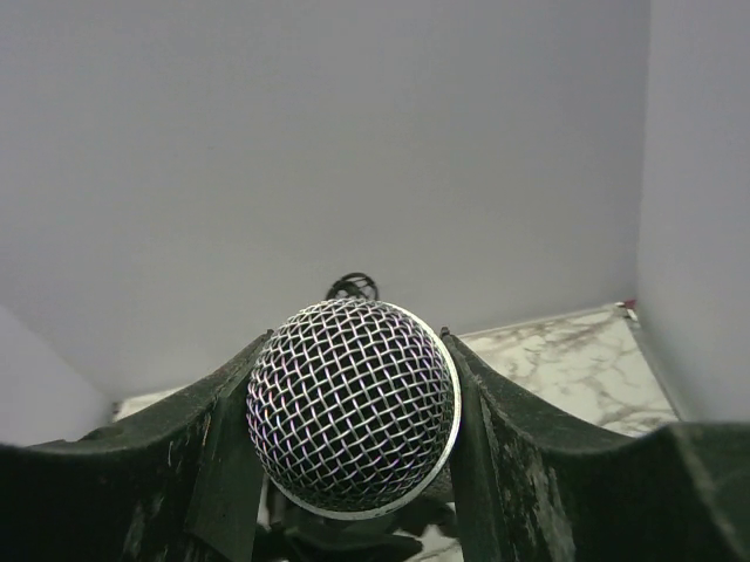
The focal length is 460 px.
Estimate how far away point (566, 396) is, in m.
0.760
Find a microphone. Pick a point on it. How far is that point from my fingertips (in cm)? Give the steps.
Where the fingertips would meet: pixel (359, 344), depth ≈ 14.9 cm
Microphone: pixel (355, 391), depth ≈ 10.0 cm
Forward = object depth - fingertip depth = 10.0 - 14.9 = -4.9 cm
Right of the fingertips ≈ 0.1 cm
Down from the fingertips ≈ 0.4 cm
Distance = sqrt(forward^2 + right^2 + down^2) = sqrt((-4.9)^2 + 0.1^2 + 0.4^2) = 4.9 cm
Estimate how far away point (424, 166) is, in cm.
71.2
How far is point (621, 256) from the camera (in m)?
0.814
